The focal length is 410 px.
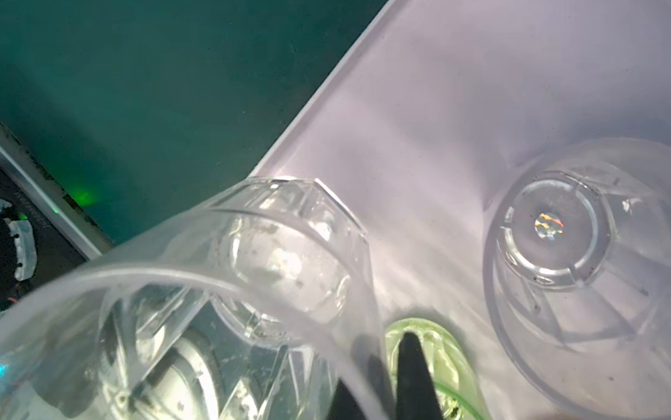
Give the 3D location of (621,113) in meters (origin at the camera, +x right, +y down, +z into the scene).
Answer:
(0.148, -0.046, 0.195)

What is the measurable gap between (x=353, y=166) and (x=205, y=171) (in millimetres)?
95

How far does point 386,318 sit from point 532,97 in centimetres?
13.9

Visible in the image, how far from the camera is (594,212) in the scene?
206 millimetres

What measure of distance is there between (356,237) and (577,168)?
124mm

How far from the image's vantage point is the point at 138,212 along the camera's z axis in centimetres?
27.9

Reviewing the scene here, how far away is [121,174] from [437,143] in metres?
0.204

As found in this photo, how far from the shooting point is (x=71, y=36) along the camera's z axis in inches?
10.98

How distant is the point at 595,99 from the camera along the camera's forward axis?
198mm

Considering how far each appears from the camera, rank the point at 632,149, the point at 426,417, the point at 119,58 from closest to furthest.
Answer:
the point at 426,417
the point at 632,149
the point at 119,58

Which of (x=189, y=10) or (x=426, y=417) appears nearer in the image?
(x=426, y=417)

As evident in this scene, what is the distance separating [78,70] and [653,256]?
0.360 meters

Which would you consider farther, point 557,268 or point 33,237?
point 33,237

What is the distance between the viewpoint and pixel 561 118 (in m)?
0.203

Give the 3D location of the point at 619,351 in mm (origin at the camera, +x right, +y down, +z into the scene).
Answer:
(145, 66, 213)

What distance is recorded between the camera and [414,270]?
0.768 feet

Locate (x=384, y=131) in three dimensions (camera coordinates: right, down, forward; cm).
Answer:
(2.9, -4.3, 22.7)

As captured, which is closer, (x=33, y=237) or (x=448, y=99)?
(x=448, y=99)

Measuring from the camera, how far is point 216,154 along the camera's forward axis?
0.852ft

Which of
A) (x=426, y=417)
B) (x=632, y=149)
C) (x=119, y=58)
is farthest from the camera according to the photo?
(x=119, y=58)

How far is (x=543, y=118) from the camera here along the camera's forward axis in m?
0.206

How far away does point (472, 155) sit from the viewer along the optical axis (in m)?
0.218

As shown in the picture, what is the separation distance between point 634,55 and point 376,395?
0.688 ft
